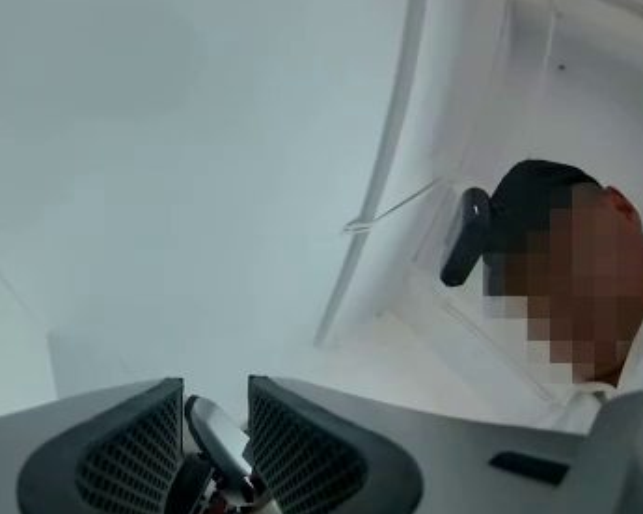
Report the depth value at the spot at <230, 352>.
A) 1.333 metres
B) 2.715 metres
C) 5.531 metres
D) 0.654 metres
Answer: A)
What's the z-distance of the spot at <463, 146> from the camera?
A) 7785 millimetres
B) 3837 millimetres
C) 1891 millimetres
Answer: C)
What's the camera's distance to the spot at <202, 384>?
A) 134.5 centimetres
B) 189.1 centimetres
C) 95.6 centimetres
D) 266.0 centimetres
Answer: A)
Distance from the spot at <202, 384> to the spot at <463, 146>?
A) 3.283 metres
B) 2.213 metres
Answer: B)
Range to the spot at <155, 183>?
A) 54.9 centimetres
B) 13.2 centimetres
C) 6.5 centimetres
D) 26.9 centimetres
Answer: A)
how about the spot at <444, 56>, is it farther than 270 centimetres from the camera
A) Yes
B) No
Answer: B)
